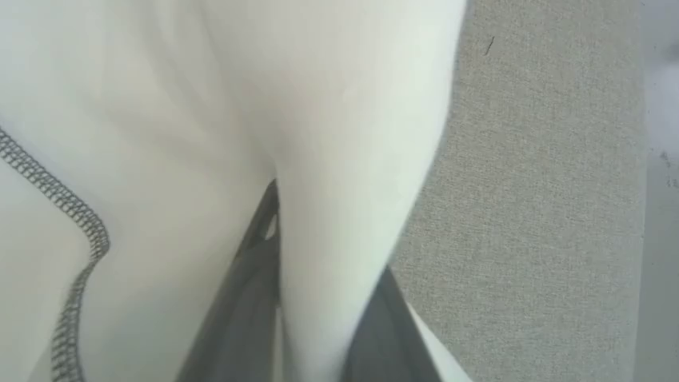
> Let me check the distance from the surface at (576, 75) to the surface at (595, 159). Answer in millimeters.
55mm
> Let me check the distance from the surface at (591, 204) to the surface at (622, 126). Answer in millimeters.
68mm
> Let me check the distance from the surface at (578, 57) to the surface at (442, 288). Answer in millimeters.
182mm
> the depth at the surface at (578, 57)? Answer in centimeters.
26.9cm
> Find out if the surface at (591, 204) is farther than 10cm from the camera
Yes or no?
yes
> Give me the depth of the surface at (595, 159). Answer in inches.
10.5in
